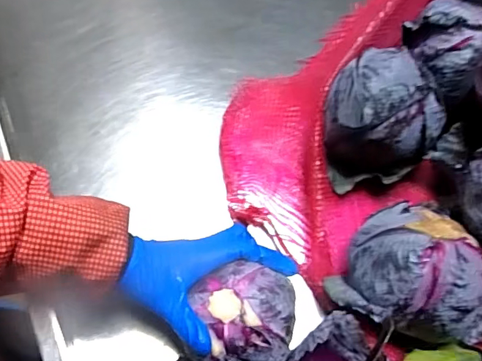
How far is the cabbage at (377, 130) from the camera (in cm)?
50.3
